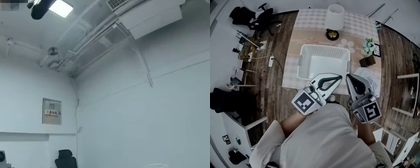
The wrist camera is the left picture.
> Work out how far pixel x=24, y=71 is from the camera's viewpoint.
roughly 200 centimetres
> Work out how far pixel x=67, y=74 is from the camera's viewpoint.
roughly 293 centimetres
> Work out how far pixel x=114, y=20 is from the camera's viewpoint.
roughly 187 centimetres
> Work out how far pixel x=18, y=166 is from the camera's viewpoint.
roughly 112 centimetres
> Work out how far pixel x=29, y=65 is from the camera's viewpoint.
roughly 216 centimetres
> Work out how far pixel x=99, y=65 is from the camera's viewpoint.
roughly 266 centimetres
